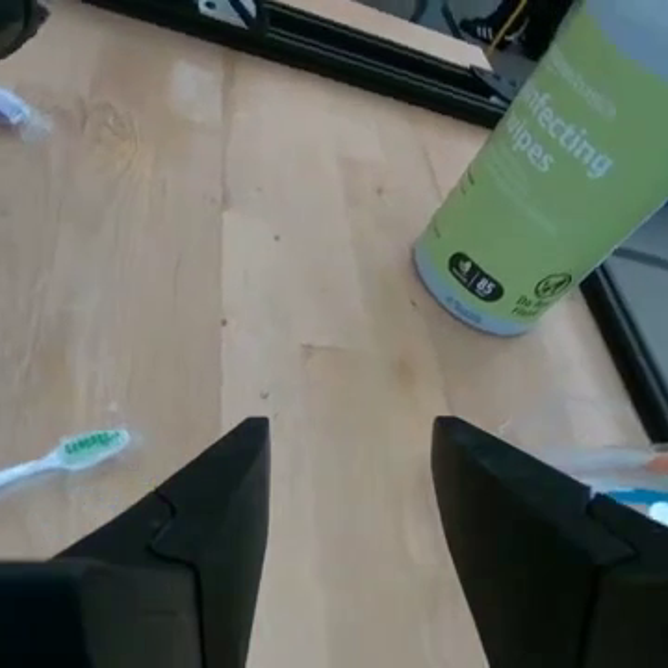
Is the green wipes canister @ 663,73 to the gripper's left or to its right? My answer: right.
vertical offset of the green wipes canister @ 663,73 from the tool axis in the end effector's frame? It's 7.4 centimeters up in the gripper's frame.
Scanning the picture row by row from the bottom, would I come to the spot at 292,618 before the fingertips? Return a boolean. True.
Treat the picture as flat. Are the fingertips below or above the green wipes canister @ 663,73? The fingertips appear below the green wipes canister @ 663,73 in the picture.
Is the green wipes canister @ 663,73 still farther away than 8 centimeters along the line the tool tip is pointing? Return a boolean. True
